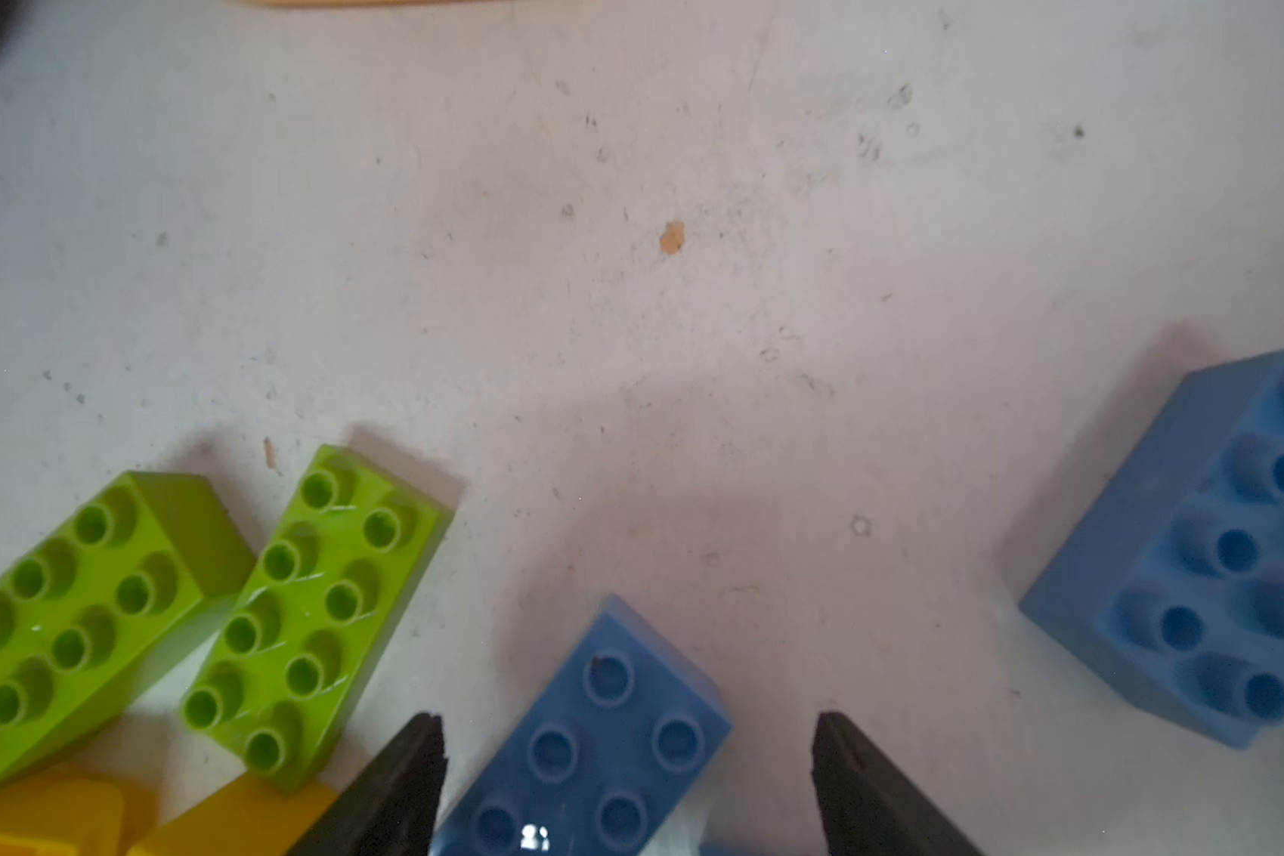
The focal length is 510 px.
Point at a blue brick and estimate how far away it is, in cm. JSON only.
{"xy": [601, 752], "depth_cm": 9.5}
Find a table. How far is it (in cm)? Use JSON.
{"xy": [631, 314], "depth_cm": 12.2}
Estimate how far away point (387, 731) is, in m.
0.117
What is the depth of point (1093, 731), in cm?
10.8
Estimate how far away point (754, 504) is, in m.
0.116
